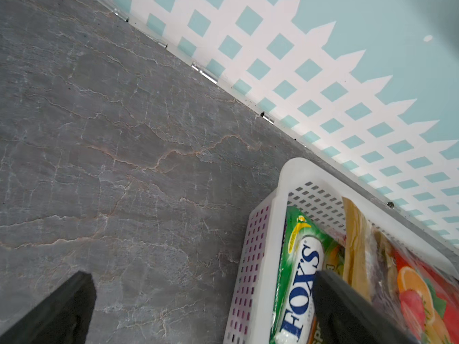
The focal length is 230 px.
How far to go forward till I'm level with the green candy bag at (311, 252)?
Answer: ~10.5 centimeters.
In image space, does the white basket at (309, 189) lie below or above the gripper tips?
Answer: Above.
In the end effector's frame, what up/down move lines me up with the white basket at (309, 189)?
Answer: Down: 6.9 centimeters.
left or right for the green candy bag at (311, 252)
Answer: Right.
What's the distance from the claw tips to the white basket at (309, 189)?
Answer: ~22.4 centimeters.
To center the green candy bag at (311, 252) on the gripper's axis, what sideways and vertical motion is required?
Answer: Right: 11.4 centimeters and down: 10.1 centimeters.
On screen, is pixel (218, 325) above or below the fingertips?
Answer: Below.
